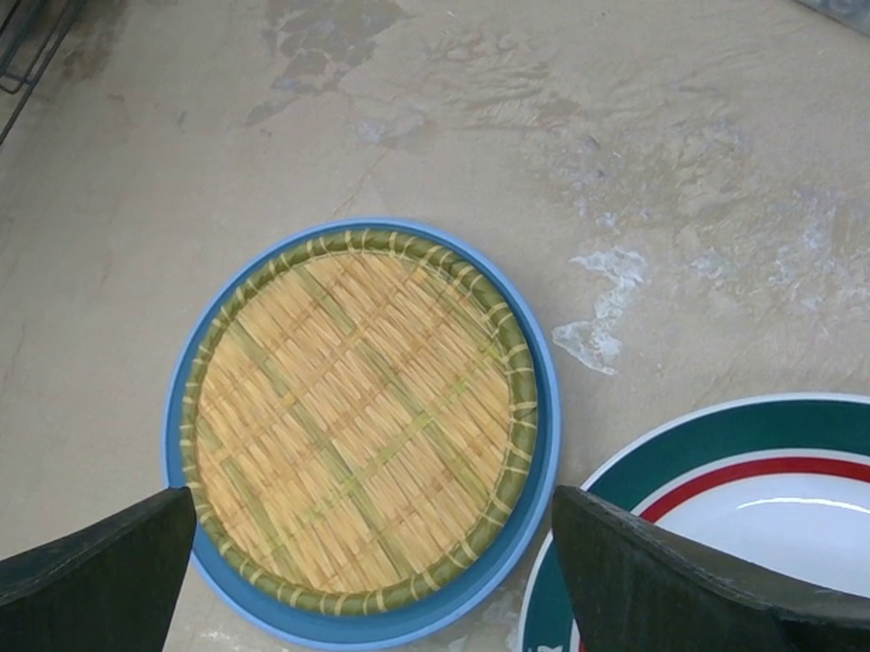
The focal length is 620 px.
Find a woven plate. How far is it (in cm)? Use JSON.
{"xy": [360, 413], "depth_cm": 29.5}
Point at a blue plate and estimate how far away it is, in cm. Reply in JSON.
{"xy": [330, 632], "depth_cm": 26.1}
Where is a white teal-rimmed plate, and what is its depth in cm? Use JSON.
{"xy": [809, 481], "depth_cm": 21.8}
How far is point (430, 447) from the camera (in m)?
0.28
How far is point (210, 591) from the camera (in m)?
0.32
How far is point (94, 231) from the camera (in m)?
0.41
